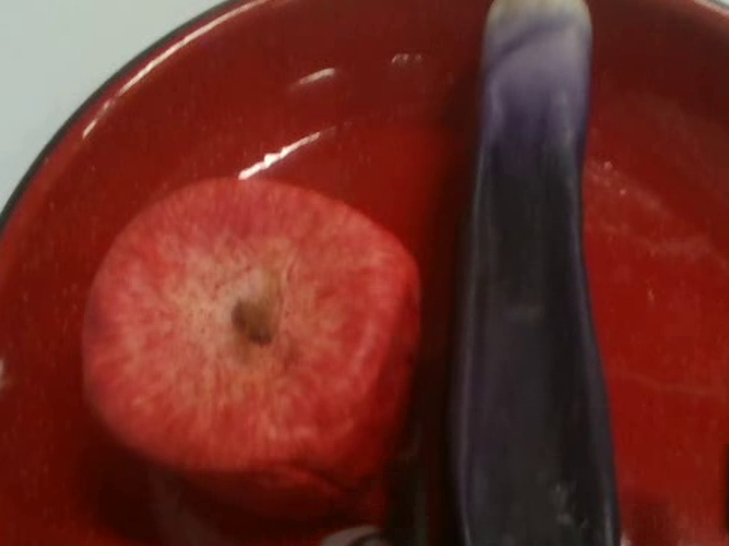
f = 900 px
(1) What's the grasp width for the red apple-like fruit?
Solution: A grasp on the red apple-like fruit requires a jaw opening of about 71 mm.
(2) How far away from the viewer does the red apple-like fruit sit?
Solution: Along the camera's viewing axis, the red apple-like fruit is 180 mm out.
